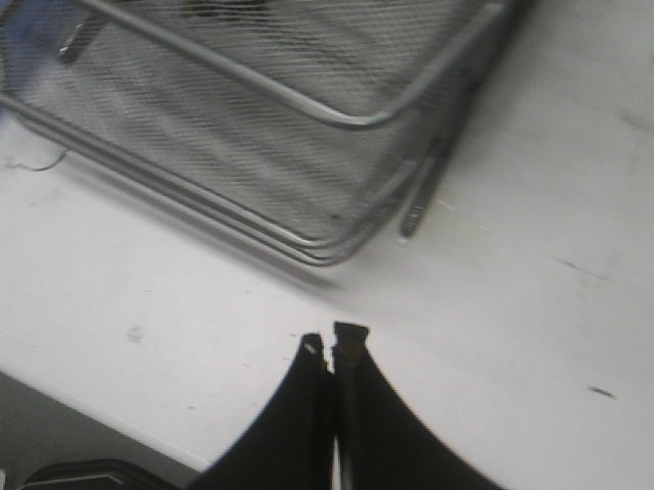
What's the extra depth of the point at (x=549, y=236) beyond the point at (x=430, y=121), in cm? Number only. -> 11.8
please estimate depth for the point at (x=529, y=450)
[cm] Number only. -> 29.4
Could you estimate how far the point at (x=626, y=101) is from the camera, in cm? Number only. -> 36.7
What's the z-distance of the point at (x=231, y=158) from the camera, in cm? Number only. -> 34.4
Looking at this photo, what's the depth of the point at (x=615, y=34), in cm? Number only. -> 38.5
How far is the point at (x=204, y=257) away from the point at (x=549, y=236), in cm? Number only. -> 22.7
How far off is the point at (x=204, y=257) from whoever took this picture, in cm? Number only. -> 32.7
